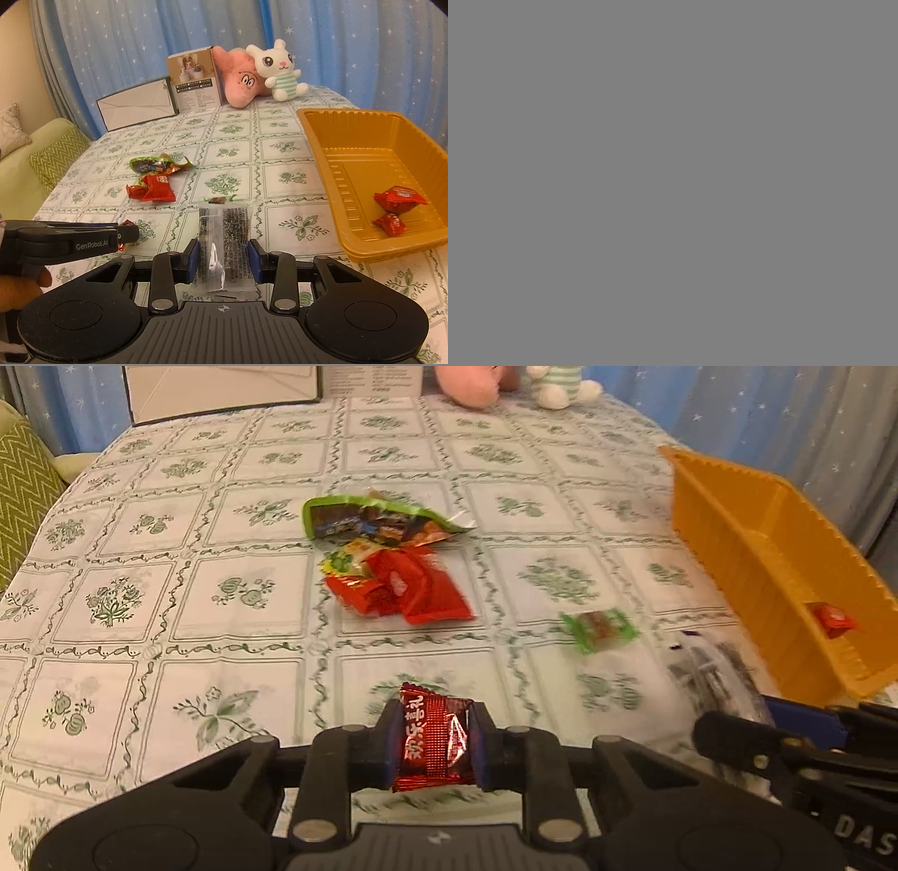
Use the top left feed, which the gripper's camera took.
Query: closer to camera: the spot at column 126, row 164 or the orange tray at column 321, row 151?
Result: The orange tray at column 321, row 151.
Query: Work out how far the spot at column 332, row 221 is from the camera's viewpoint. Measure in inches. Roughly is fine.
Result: 8 in.
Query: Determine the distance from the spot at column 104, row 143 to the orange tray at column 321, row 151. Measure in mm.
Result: 592 mm.
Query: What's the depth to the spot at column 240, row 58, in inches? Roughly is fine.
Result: 20 in.
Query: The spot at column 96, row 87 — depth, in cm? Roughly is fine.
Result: 102 cm.
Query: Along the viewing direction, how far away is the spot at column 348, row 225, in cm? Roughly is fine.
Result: 13 cm.
